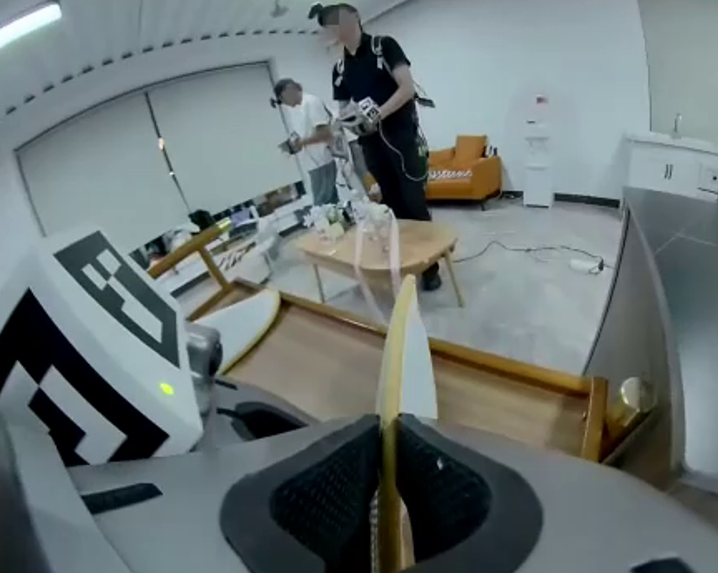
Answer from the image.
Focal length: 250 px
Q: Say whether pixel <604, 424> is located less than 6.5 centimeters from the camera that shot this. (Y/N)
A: N.
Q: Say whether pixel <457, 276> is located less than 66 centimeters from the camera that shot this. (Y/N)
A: N.
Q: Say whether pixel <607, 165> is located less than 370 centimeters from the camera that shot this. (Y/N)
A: Y.
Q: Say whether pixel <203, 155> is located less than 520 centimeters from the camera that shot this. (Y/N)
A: Y.
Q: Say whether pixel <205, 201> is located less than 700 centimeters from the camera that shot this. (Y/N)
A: Y.
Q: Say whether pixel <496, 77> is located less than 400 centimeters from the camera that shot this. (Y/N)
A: Y.
